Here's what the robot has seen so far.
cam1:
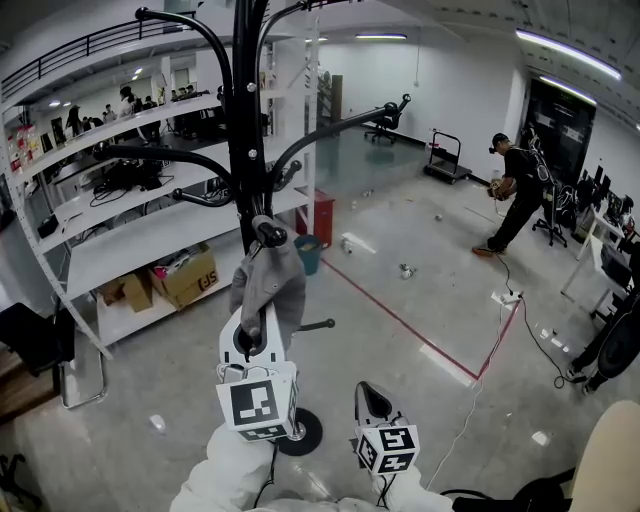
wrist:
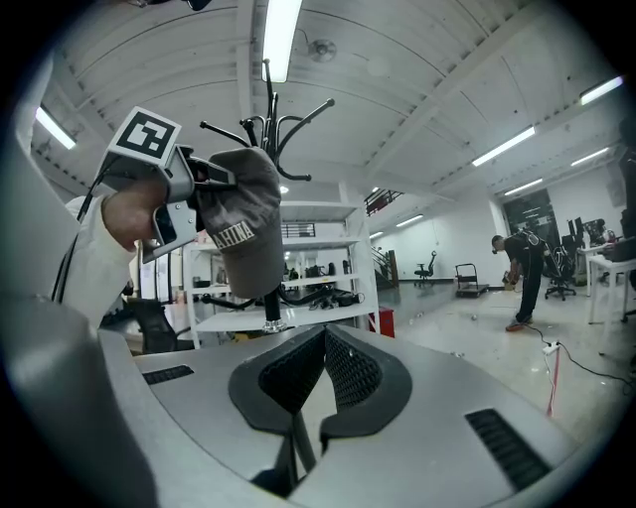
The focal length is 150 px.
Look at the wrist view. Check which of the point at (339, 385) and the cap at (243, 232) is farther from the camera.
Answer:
the cap at (243, 232)
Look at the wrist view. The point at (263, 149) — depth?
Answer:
30.9 cm
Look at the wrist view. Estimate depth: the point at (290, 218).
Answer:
188.7 cm
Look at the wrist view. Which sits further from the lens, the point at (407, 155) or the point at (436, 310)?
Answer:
the point at (436, 310)
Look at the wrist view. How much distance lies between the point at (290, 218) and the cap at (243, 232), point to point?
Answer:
178.4 cm
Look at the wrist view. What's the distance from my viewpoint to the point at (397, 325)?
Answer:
217.5 cm
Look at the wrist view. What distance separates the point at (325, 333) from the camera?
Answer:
10.0 cm
